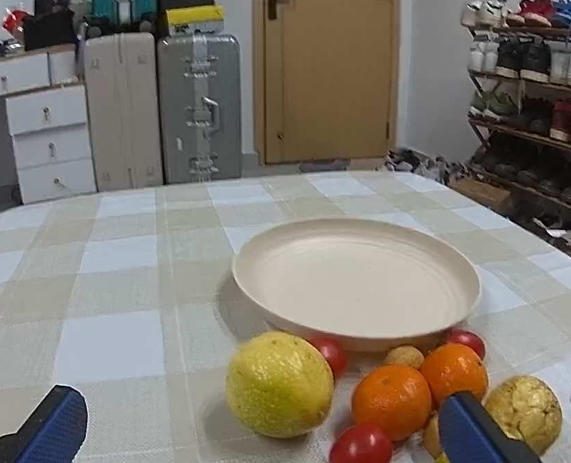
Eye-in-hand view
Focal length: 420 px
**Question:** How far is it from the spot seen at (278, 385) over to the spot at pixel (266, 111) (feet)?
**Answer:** 8

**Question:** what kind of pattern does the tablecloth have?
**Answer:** it has a checked pattern of pale beige and white squares.

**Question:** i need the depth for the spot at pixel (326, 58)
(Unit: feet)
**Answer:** 8

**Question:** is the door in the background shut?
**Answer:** yes, it's shut

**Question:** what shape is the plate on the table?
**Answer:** round

